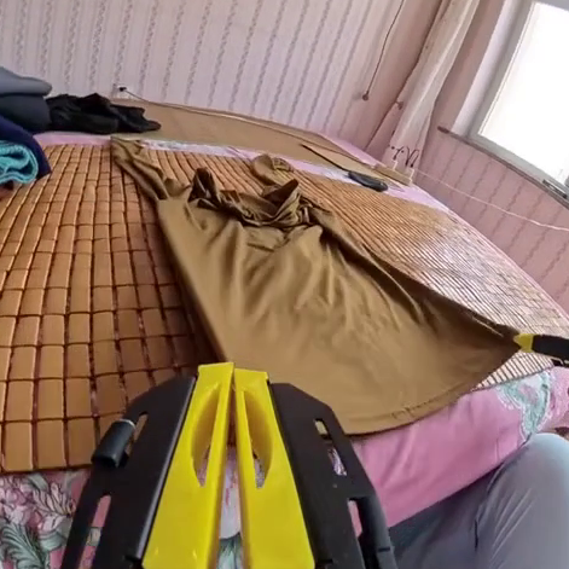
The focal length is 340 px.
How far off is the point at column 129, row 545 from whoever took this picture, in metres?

0.049 metres

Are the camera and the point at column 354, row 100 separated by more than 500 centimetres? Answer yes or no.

no

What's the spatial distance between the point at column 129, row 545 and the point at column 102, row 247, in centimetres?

43.5 centimetres

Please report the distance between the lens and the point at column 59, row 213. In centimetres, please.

45.7 centimetres

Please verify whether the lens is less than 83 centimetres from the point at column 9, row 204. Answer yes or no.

yes

